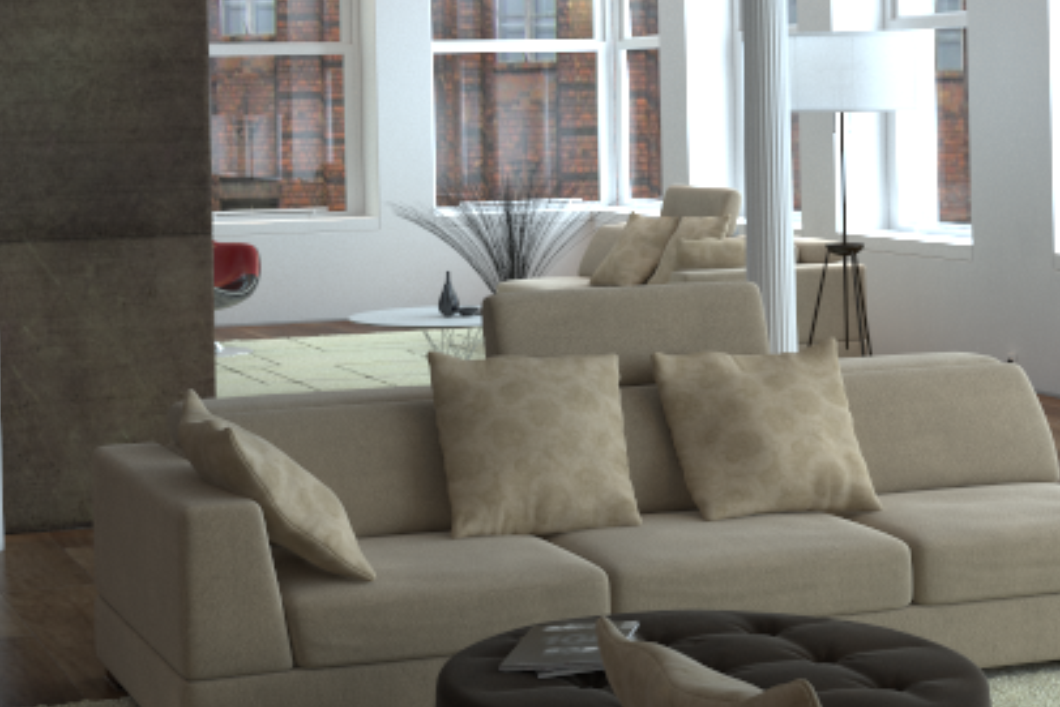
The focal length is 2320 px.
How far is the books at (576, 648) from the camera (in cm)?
453.5
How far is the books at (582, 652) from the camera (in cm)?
452.8
